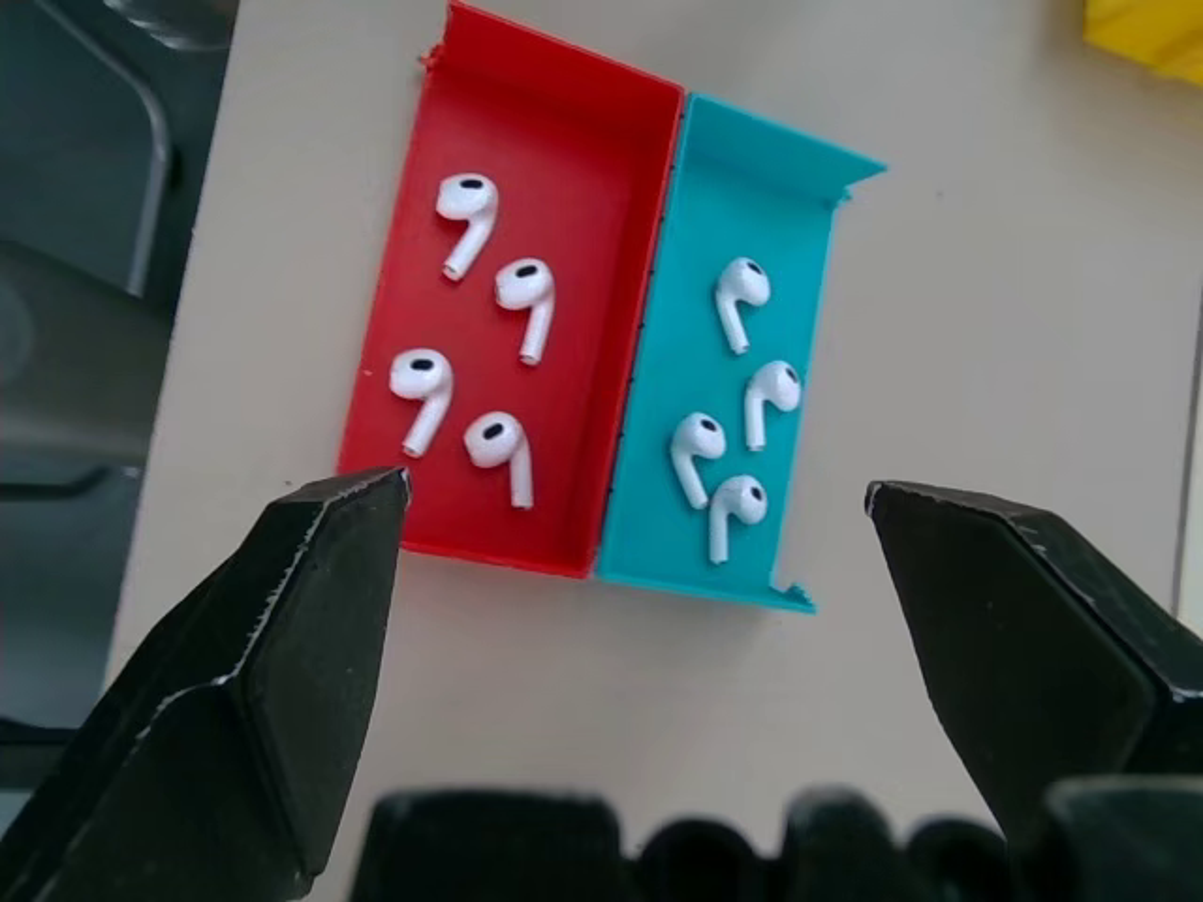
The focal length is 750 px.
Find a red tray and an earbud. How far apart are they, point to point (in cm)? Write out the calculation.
Red tray: pixel (561, 123), depth ~ 23.7 cm
Earbud: pixel (465, 196), depth ~ 21.7 cm
Difference in the image plane ~ 4.1 cm
Depth difference = 23.7 - 21.7 = 2.0 cm
Total distance = sqrt(difference in the image plane**2 + depth difference**2) = sqrt(4.1**2 + 2.0**2) = 4.6 cm
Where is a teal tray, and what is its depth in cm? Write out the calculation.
Pixel: (758, 188)
Opposite edges: (703, 594), (790, 131)
Span in pixels = sqrt((790 - 703)**2 + (594 - 131)**2) = 471 px
True span ~ 15.0 cm
Distance from the camera = focal length * true span / span in pixels = 750 * 15.0 / 471 = 23.9 cm
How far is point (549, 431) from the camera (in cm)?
23.4
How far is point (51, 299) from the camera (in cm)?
32.2
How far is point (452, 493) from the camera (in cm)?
22.4
